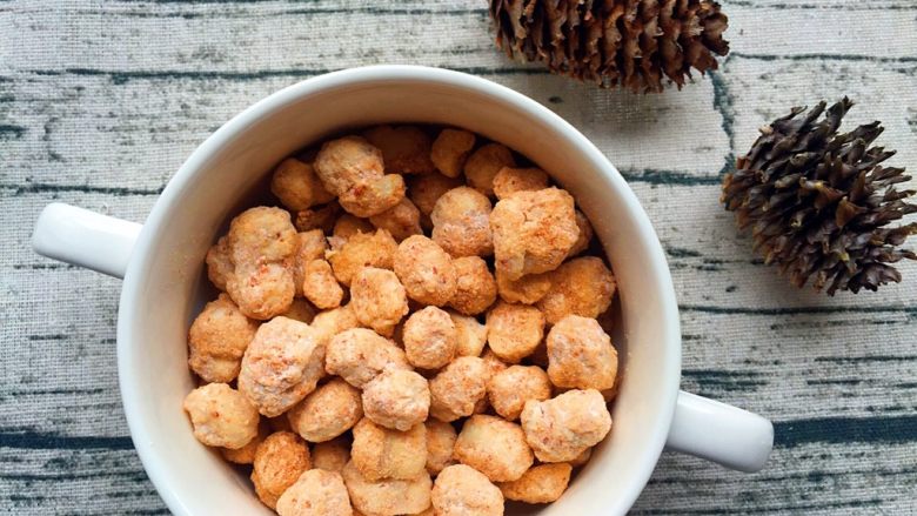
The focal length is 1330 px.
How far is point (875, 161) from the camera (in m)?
0.318
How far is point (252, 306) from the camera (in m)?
0.295
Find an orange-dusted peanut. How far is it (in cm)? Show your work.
Position in the image: (261, 261)
Edge pixels: (261, 319), (262, 207)
Size in pixels = √((262 − 261)² + (319 − 207)²) = 112 px
True size ≈ 2.5 cm
Depth = focal length × true size / size in pixels = 1330 × 2.5 / 112 = 29.7 cm
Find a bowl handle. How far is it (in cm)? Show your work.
Position in the image: (85, 239)
Edge pixels: (35, 226), (132, 249)
Size in pixels = √((132 − 35)² + (249 − 226)²) = 100 px
True size ≈ 2.1 cm
Depth = focal length × true size / size in pixels = 1330 × 2.1 / 100 = 27.9 cm
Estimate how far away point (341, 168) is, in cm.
29.6
